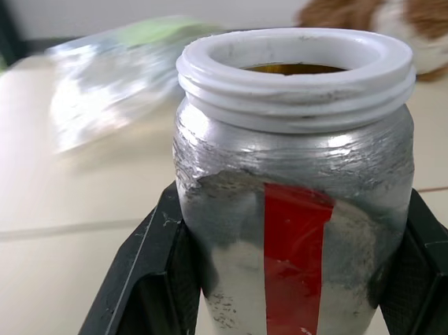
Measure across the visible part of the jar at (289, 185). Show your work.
Real size ≈ 4.7 cm
Endpoints: (177, 185), (411, 185)
Apparent size = 411 - 177 = 234 px
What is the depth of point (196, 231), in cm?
6.4
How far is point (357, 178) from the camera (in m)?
0.055
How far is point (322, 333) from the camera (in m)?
0.068
